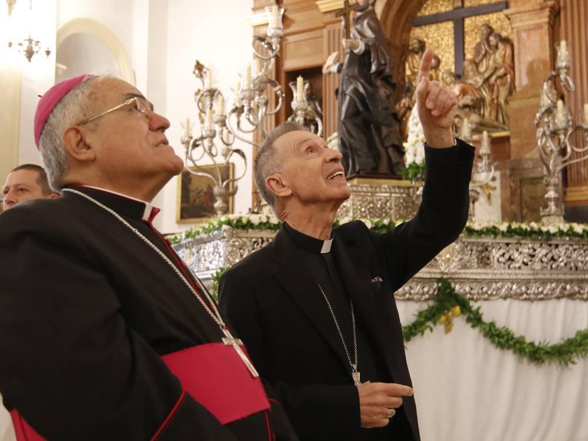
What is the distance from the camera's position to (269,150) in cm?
238

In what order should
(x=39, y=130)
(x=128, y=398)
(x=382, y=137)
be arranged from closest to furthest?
1. (x=128, y=398)
2. (x=39, y=130)
3. (x=382, y=137)

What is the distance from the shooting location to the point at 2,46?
9742 mm

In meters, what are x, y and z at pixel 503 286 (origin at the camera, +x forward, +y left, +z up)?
(4.84, -1.38, -0.44)

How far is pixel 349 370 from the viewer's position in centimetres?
203

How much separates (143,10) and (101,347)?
489 inches

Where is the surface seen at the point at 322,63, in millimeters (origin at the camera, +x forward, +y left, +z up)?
(11567, -448, 2493)

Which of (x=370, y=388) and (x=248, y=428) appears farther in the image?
(x=370, y=388)

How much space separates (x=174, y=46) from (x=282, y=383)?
11733 mm

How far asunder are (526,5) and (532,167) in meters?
2.25

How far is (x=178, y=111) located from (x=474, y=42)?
5130 millimetres

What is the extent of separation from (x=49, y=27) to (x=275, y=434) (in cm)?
1032

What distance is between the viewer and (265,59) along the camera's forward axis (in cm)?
589

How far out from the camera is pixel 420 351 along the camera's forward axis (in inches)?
181

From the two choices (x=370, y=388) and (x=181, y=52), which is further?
(x=181, y=52)

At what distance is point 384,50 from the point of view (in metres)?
6.43

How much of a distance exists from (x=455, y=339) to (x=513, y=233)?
846 mm

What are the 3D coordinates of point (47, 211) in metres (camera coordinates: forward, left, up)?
(1.32, 0.45, 0.02)

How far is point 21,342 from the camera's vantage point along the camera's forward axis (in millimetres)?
1154

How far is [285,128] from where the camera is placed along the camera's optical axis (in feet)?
7.94

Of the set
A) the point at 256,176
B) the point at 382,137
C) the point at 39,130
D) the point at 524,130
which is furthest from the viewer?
the point at 524,130

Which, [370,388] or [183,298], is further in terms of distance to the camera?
[370,388]

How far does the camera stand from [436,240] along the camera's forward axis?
7.19 feet
